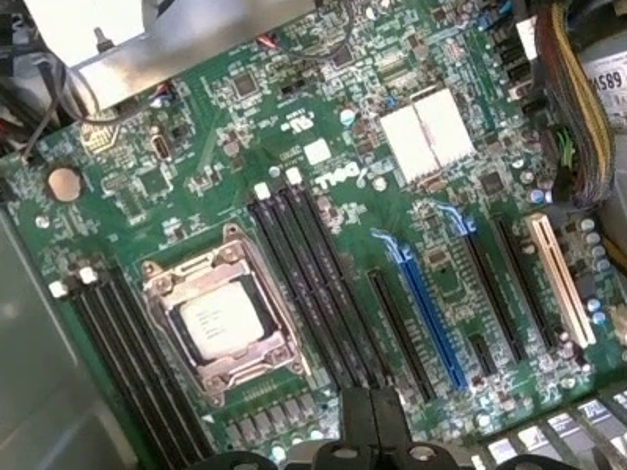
Checking: how far is the cpu cover seen at 260,362 from my camera right now? Roughly is fine.
381 millimetres.
So is the point at 541,282 further from the camera than 600 millimetres, would you say?
No.
Are the camera and the point at 60,99 more than 100 millimetres apart?
Yes.
Find the real distance, not the image one, between the cpu cover seen at 260,362 and the point at 395,187. Roughly is fine.
135 millimetres.
Could you estimate how far the point at 285,250 is from the camera? Roughly is fine.
373 millimetres.
